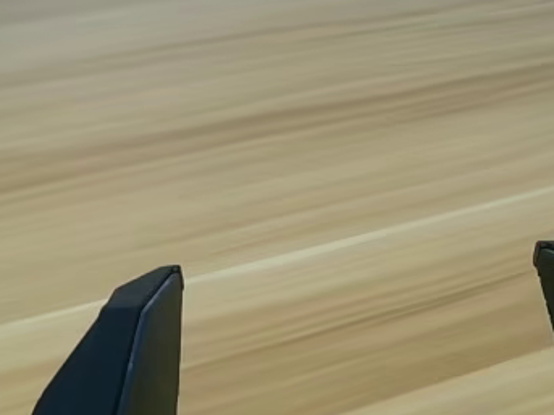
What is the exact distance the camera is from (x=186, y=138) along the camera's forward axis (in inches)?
13.34

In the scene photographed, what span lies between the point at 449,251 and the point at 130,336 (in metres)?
0.222

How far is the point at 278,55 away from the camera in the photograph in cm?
40.5

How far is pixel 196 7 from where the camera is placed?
1.507ft

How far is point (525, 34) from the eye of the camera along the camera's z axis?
437 millimetres

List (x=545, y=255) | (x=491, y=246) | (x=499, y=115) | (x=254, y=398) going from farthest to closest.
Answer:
(x=499, y=115), (x=491, y=246), (x=254, y=398), (x=545, y=255)

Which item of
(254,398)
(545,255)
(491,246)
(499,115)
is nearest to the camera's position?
(545,255)

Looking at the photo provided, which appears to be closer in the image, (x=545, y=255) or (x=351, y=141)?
(x=545, y=255)

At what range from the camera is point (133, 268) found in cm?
26.8

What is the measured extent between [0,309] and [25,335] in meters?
0.019

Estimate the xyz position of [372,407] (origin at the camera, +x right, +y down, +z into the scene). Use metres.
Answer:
(0.036, 0.075, 0.234)

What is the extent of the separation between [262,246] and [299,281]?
0.026 metres

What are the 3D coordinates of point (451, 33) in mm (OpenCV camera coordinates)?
(118, -117, 438)

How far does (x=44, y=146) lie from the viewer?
337mm

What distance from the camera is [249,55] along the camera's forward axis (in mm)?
405

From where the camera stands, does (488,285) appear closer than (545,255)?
No

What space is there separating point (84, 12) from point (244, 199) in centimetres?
23.8

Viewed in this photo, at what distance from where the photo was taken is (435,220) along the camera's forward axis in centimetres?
30.5

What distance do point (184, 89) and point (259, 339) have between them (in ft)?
0.576

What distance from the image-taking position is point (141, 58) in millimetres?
405

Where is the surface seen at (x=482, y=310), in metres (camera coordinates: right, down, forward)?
(0.086, 0.044, 0.266)

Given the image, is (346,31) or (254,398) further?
(346,31)

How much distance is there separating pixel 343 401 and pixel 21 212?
170mm
